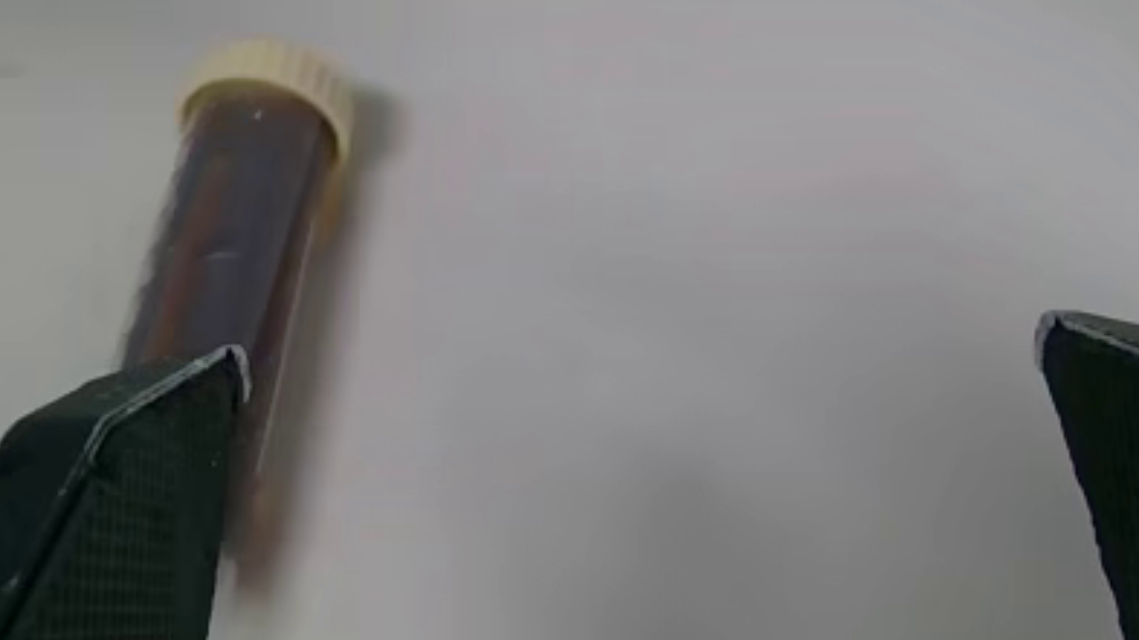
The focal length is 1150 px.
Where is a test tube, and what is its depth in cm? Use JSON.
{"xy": [265, 152], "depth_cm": 20.8}
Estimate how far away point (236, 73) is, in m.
0.215
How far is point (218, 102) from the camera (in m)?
0.216
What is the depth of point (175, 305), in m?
0.185
